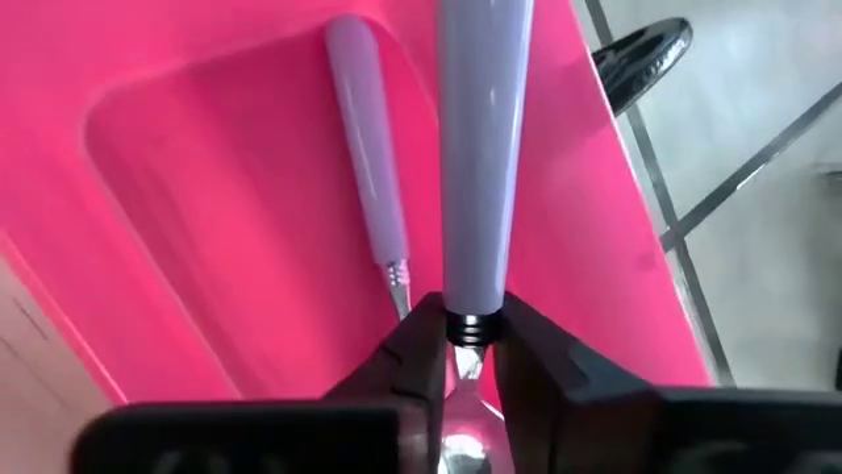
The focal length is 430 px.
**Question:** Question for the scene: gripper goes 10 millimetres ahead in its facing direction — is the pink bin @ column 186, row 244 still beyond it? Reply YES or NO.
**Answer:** YES

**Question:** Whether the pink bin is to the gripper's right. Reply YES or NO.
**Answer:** NO

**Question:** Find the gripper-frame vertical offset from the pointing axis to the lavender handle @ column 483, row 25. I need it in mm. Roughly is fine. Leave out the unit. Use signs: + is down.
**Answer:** -63

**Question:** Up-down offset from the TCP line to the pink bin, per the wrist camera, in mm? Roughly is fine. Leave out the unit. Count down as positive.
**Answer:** -10

